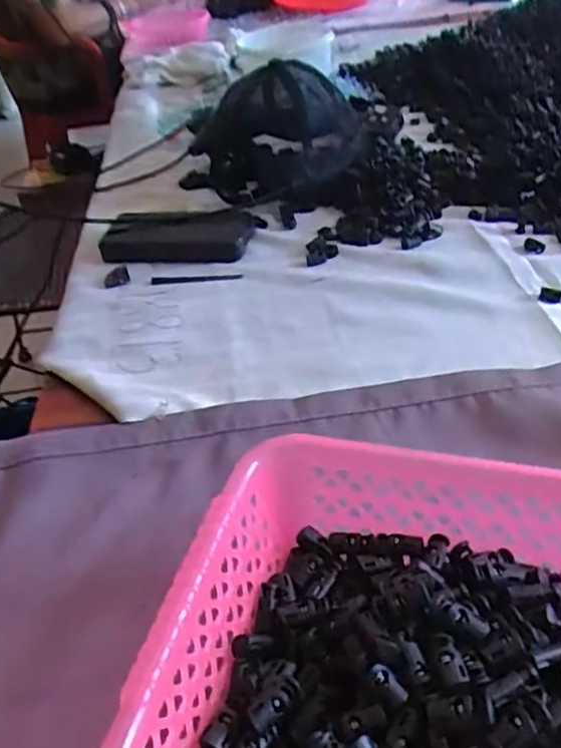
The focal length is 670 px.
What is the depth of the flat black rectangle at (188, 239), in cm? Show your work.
Endpoints: (102, 236), (253, 235)
True size ~ 16.6 cm
Size in pixels = sqrt((253 - 102)**2 + (236 - 235)**2) = 151 px
Depth = focal length * true size / size in pixels = 670 * 16.6 / 151 = 73.7 cm
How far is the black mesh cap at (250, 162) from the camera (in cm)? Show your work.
Endpoints: (189, 145), (365, 145)
True size ~ 21.4 cm
Size in pixels = 365 - 189 = 176 px
Depth = focal length * true size / size in pixels = 670 * 21.4 / 176 = 81.5 cm
